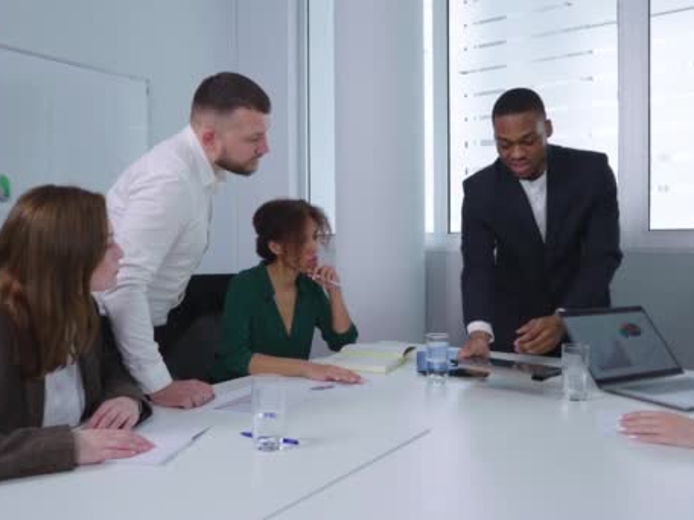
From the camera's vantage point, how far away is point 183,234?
1.74 m

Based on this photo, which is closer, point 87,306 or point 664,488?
point 664,488

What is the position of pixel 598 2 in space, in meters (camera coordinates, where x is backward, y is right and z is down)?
(-3.09, 1.12, -1.15)

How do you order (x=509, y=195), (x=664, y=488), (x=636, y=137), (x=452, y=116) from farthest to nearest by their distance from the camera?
(x=452, y=116), (x=636, y=137), (x=509, y=195), (x=664, y=488)

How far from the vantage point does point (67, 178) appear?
311cm

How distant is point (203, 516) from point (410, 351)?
53.3 inches

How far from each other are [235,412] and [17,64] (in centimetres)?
213

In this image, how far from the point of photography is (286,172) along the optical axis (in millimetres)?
3961

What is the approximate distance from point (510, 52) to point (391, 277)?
123cm

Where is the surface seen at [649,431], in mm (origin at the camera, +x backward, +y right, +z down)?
(-1310, 570, 324)

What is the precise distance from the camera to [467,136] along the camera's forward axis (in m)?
3.51

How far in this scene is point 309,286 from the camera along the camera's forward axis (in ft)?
7.87

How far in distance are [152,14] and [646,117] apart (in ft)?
8.16

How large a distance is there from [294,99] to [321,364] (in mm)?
2360

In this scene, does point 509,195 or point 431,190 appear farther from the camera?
point 431,190

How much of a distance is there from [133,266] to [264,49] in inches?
108

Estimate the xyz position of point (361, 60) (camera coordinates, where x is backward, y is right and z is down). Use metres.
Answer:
(-3.22, 0.07, -0.94)

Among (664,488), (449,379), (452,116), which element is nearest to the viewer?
(664,488)

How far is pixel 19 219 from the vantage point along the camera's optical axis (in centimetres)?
120

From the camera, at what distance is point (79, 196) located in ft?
4.13

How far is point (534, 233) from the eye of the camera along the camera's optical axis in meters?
2.40

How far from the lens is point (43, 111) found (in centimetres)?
297

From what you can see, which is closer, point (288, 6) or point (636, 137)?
point (636, 137)
